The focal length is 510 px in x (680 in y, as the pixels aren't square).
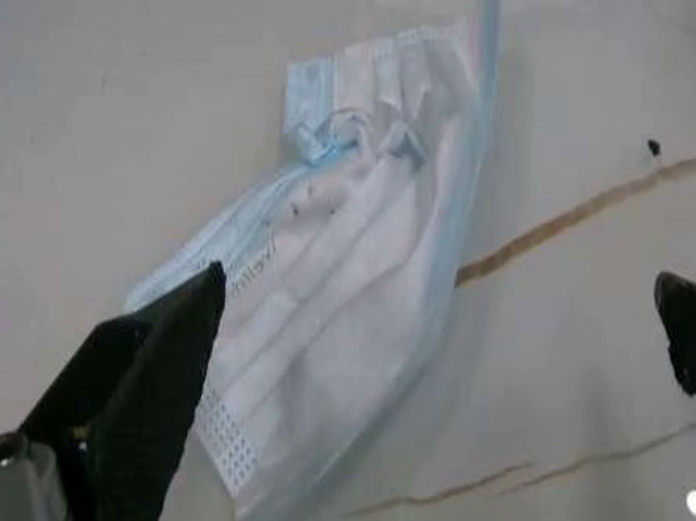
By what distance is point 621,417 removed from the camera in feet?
0.393

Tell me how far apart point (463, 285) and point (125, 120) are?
0.149 meters

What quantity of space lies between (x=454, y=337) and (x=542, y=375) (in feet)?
0.079

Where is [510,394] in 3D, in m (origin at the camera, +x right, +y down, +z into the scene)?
(0.042, 0.026, 0.128)

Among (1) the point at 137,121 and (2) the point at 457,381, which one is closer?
(2) the point at 457,381

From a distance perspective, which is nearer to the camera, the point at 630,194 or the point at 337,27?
the point at 630,194

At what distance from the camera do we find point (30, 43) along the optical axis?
0.256m

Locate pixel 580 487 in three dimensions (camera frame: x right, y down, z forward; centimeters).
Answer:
(5.5, 4.0, 11.4)

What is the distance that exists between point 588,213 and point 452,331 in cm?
5.3

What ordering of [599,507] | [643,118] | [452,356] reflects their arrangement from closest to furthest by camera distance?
1. [599,507]
2. [452,356]
3. [643,118]

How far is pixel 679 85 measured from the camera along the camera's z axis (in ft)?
0.560

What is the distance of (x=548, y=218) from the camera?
153 millimetres

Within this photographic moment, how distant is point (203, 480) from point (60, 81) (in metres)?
0.172

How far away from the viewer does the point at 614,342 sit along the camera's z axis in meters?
0.129

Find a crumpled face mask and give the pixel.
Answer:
(342, 304)

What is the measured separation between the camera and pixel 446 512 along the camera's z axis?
11.7 centimetres

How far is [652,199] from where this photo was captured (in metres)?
0.149

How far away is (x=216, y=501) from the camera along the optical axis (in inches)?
5.07
